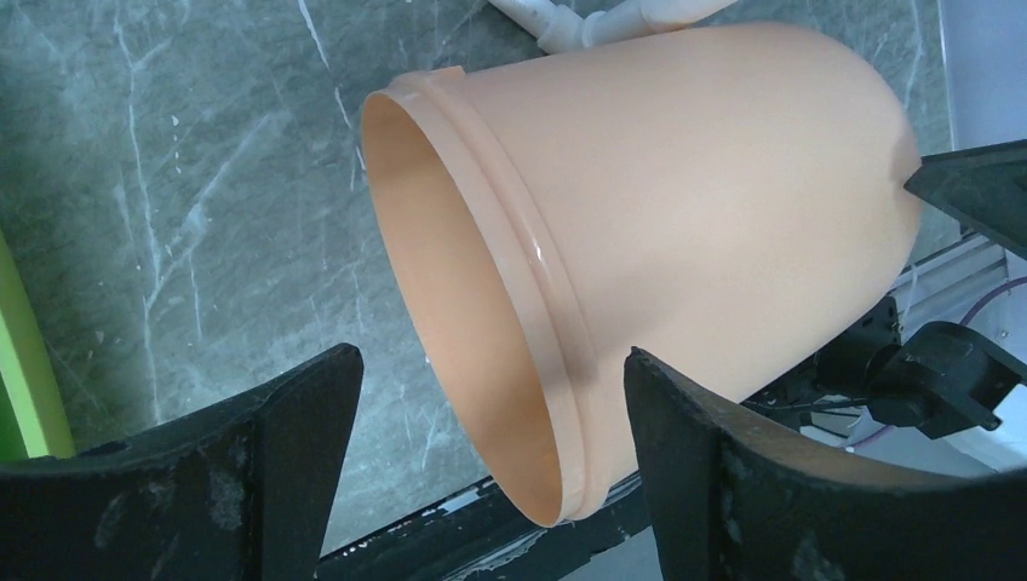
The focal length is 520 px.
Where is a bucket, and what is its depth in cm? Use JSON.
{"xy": [640, 194], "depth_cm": 19.3}
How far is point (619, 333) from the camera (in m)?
0.186
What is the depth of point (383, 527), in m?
0.407
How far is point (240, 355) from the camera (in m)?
0.357
